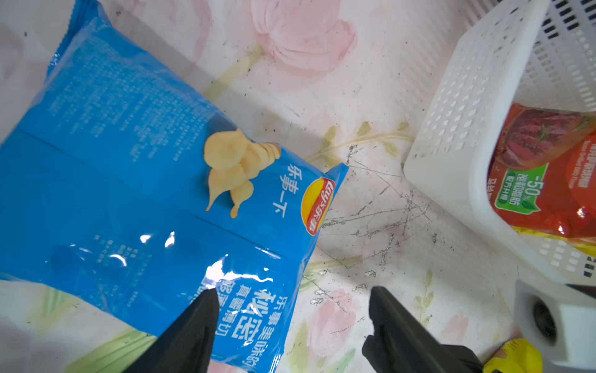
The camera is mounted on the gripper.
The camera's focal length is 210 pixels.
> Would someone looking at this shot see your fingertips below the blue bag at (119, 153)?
Yes.
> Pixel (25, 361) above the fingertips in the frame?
No.
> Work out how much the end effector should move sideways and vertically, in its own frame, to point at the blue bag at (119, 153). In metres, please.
Move the gripper 0.091 metres to the left and 0.052 metres up.
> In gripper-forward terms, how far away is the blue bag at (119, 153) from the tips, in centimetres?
About 4.0 centimetres.
